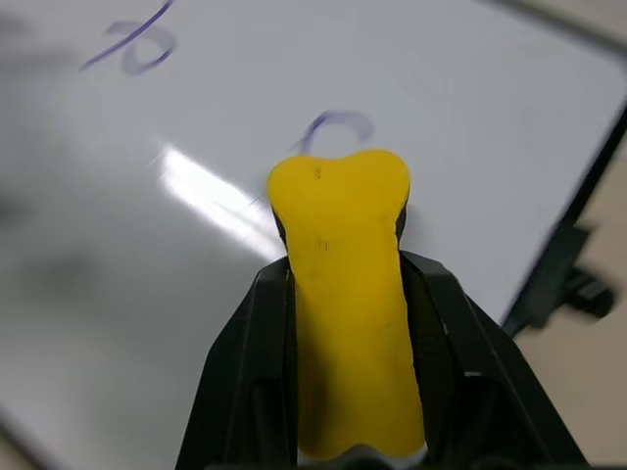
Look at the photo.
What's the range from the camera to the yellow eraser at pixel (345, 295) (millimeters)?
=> 86
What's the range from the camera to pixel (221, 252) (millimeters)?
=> 124
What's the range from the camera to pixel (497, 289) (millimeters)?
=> 116
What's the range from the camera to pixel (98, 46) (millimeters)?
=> 152
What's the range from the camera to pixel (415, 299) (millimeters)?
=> 84
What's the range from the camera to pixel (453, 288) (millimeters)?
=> 79
